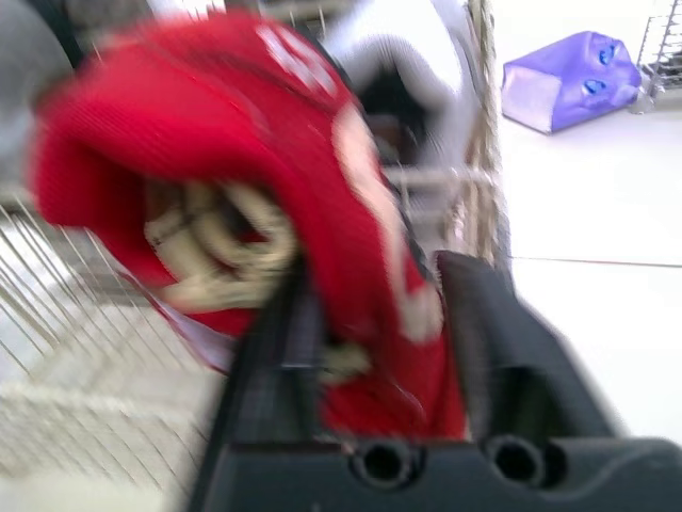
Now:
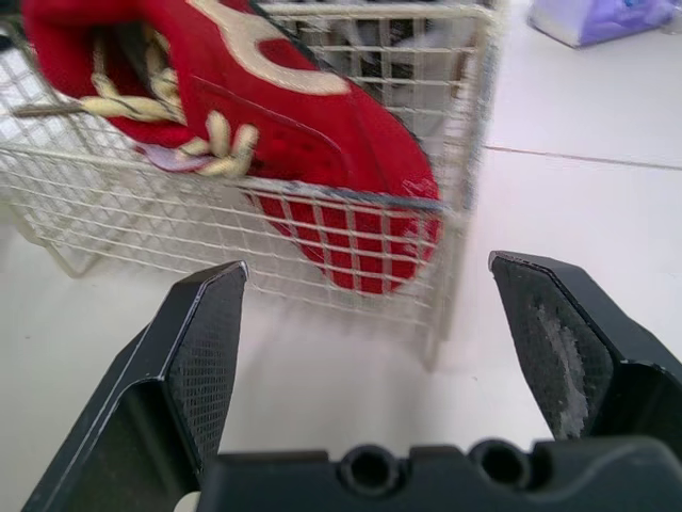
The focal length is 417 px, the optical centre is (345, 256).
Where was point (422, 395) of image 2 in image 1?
out of view
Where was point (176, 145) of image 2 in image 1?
moved
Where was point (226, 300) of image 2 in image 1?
on the gripper
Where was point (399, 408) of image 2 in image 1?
out of view
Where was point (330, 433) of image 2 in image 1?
out of view
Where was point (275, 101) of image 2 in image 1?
moved
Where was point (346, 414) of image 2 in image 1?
out of view
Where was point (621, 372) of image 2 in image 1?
on the gripper
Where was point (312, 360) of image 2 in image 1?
out of view
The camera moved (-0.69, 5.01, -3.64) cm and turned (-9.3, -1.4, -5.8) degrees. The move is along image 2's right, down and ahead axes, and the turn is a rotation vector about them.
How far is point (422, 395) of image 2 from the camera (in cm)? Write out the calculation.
Same point in image 1: out of view, so can't triangulate
Depth by eye: about 20.2 cm
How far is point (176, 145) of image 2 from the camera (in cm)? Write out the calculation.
Same point in image 1: it moved, so can't triangulate
Depth by eye: about 13.8 cm
